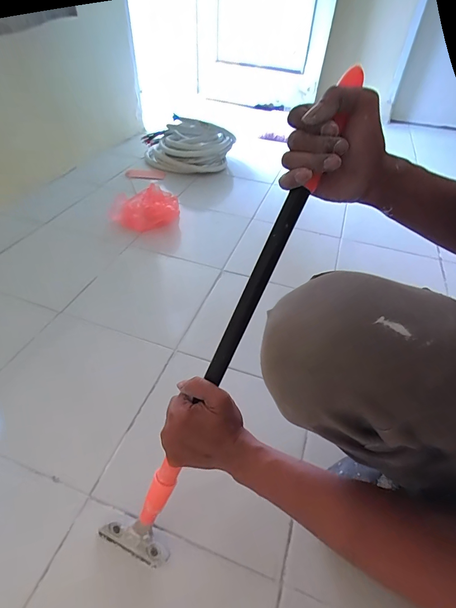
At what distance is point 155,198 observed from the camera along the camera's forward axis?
37.93 inches

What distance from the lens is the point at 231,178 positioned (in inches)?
53.17

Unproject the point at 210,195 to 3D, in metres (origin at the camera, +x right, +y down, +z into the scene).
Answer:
(-0.071, -0.435, 1.295)

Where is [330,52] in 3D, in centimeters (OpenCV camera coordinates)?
(55.1, -135.1, 173.2)

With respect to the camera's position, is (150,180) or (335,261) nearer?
(335,261)

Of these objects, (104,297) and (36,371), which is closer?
(36,371)

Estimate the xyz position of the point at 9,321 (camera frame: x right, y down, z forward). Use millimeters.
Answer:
(-526, 41, 774)

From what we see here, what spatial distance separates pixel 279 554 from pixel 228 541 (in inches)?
2.89

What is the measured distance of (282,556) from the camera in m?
0.453

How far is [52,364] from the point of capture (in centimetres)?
66.6

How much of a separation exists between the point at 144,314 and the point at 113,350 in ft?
0.438

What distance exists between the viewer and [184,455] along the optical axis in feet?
1.216

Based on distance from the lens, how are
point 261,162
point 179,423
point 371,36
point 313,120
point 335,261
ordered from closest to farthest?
1. point 313,120
2. point 179,423
3. point 335,261
4. point 261,162
5. point 371,36

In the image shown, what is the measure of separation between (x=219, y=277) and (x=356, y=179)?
562mm

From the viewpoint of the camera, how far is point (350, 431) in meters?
0.220

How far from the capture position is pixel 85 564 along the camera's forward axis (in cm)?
43.4

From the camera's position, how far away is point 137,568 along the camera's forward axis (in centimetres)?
43.5

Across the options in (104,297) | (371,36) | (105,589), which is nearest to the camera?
(105,589)

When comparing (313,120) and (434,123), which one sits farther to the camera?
(434,123)

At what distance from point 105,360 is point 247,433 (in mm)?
426

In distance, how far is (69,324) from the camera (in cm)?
72.8

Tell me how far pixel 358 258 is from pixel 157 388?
2.493ft

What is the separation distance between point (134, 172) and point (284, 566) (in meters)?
1.257
